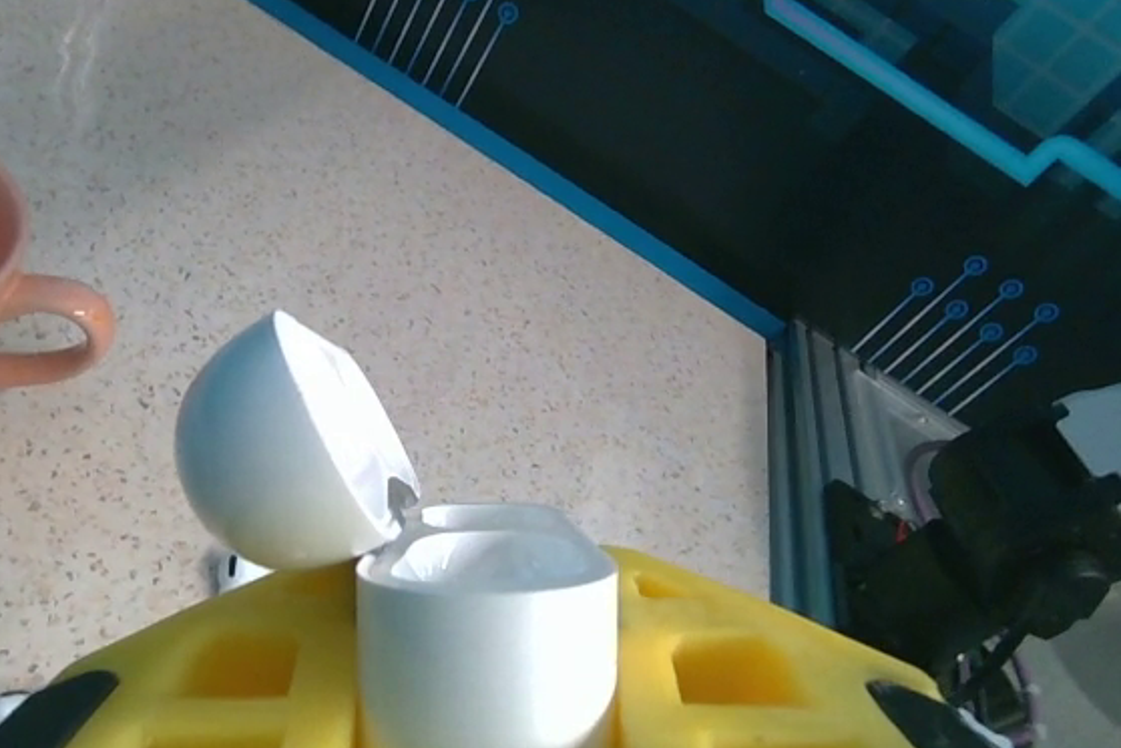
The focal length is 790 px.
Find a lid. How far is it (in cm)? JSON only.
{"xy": [278, 449], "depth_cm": 6.0}
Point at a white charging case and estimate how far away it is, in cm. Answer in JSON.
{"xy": [489, 652], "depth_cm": 5.4}
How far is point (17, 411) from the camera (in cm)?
30.2
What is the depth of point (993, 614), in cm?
39.4
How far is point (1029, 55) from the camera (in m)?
0.568
